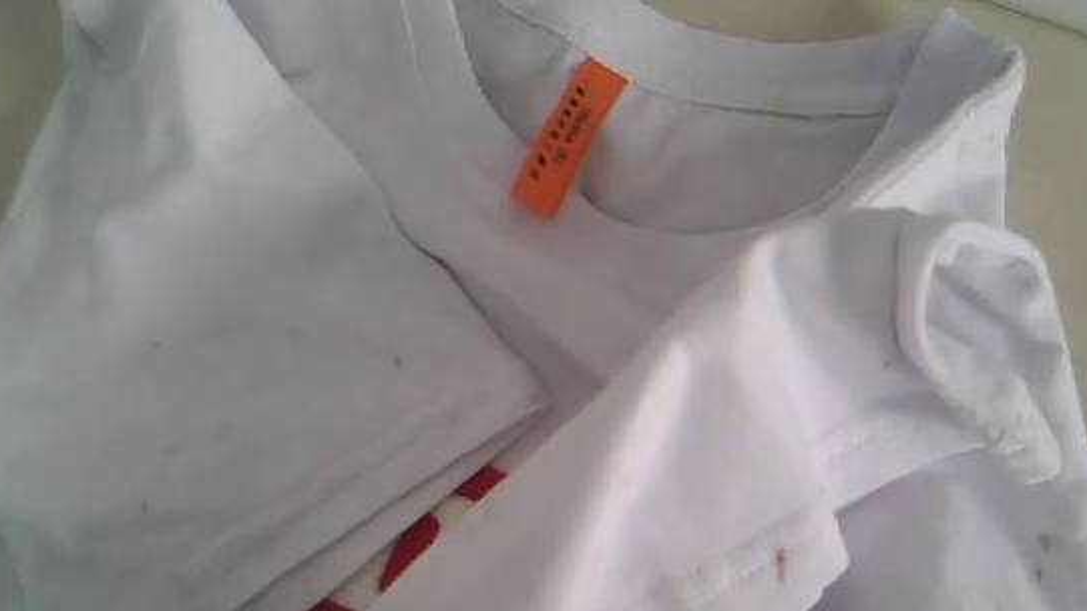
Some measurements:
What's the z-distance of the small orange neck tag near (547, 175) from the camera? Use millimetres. ~286 millimetres
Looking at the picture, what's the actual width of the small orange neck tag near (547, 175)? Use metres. ~0.015 metres
